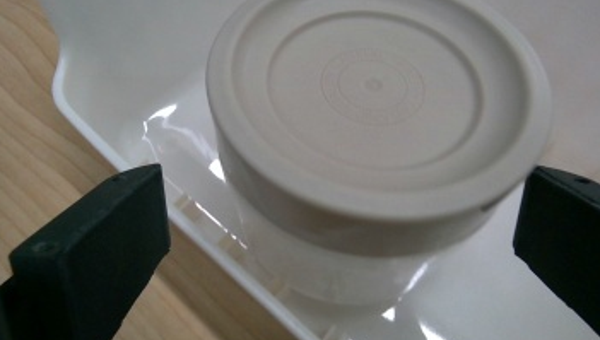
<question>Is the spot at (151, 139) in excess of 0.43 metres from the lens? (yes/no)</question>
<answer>No</answer>
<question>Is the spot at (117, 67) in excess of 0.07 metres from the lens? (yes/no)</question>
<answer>Yes</answer>
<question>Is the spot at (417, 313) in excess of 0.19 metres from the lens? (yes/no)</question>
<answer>No</answer>
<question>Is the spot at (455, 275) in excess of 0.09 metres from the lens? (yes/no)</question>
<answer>Yes</answer>
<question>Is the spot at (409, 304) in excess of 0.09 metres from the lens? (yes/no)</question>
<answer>Yes</answer>
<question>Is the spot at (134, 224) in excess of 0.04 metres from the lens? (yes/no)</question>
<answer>Yes</answer>
